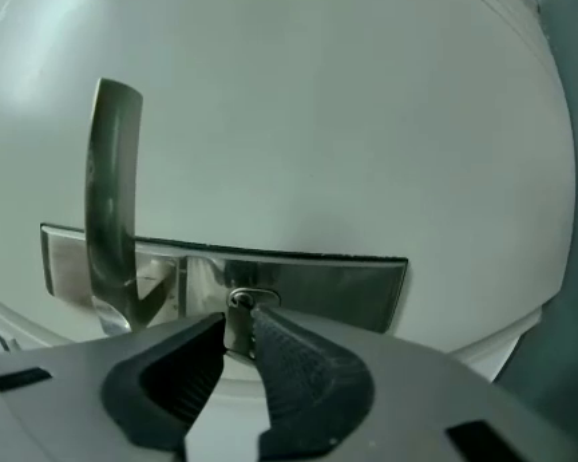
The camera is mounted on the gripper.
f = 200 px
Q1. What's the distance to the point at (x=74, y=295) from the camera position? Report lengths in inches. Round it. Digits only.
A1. 4

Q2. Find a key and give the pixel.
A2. (x=240, y=311)

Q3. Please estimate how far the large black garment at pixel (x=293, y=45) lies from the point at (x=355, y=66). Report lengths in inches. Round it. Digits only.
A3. not in view

